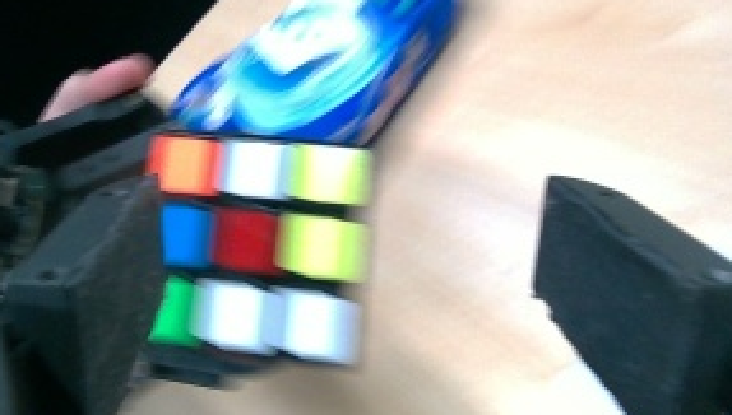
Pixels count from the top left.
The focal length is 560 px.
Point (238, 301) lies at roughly 14 cm from the camera.
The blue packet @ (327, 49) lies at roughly 33 cm from the camera.
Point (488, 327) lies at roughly 24 cm from the camera.
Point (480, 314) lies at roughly 24 cm from the camera.
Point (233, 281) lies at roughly 14 cm from the camera.
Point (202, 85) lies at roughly 35 cm from the camera.
